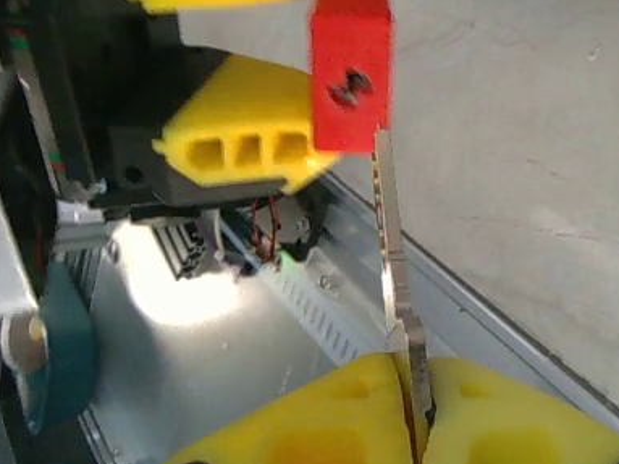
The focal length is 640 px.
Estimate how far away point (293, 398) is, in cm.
7.8
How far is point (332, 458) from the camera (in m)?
0.07
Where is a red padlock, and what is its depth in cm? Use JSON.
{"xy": [351, 23], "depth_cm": 15.1}
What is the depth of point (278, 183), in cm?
19.1
